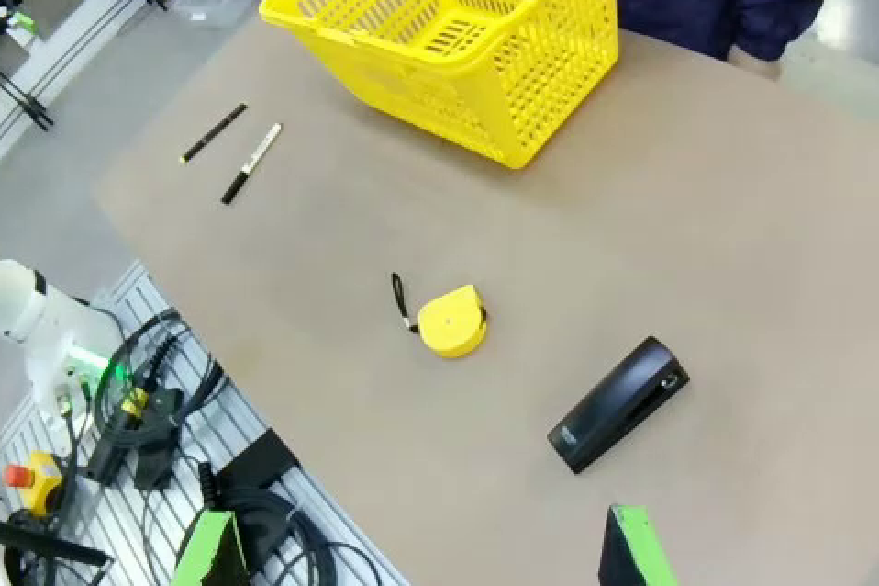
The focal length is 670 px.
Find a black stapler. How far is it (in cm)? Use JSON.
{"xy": [652, 373], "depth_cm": 46.4}
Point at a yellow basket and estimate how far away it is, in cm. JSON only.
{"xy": [459, 6], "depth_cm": 82.5}
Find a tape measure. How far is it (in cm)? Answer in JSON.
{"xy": [452, 322], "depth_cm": 59.3}
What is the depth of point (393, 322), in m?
0.651
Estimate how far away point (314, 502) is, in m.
0.761
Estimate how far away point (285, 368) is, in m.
0.680
